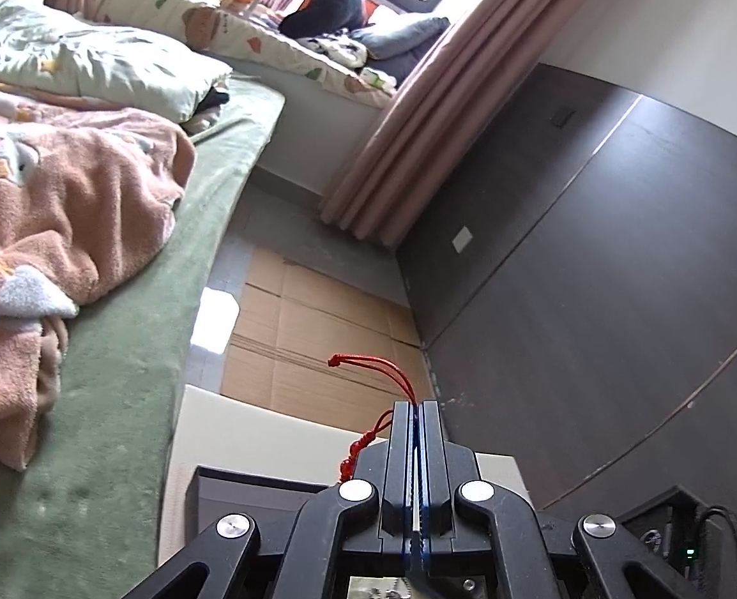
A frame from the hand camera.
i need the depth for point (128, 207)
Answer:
37.9 centimetres
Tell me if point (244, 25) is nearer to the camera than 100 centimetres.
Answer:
No
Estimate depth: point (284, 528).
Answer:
7.3 centimetres
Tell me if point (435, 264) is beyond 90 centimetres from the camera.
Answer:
Yes
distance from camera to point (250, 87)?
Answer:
122.7 centimetres
